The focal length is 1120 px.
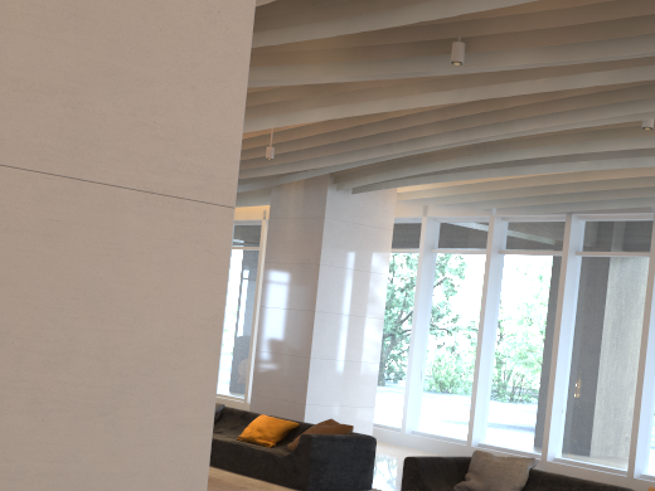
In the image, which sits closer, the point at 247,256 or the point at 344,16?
the point at 344,16

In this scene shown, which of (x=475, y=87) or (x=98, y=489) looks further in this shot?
(x=475, y=87)

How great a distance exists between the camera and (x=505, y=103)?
9580 mm

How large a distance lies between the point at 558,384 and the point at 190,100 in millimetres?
12982

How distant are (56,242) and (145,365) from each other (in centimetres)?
31

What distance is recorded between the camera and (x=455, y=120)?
10.4 m

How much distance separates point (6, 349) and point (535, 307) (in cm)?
1374

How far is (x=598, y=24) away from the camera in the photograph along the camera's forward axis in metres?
6.96

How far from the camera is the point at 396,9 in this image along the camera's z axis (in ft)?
22.5

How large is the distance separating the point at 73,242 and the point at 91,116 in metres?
0.25

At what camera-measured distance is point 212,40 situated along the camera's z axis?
2.38 m

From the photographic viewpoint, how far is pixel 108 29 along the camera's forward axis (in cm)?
223

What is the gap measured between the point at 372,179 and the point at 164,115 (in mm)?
11649

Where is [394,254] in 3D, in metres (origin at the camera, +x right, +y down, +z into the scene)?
(1.07, 0.16, 17.73)

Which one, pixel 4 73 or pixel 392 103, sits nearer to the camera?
pixel 4 73

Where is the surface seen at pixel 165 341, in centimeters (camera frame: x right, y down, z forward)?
(-33, 20, 231)

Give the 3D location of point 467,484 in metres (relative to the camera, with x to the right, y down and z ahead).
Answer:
(1.24, 2.10, 9.67)

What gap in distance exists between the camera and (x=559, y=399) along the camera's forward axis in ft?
48.3

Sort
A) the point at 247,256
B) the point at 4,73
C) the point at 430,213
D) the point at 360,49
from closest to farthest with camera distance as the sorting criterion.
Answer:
the point at 4,73, the point at 360,49, the point at 430,213, the point at 247,256

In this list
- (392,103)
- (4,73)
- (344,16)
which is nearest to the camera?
(4,73)

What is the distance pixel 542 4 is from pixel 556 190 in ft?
24.4

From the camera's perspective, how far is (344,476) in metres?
11.2

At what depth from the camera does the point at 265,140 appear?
1347 centimetres
